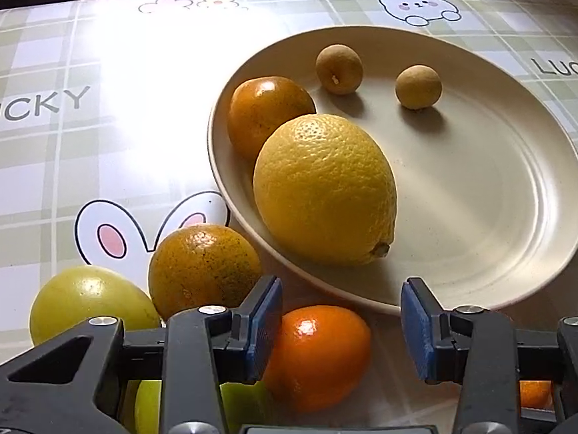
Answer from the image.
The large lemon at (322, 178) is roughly 5.3 cm across.
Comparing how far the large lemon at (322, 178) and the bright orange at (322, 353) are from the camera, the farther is the large lemon.
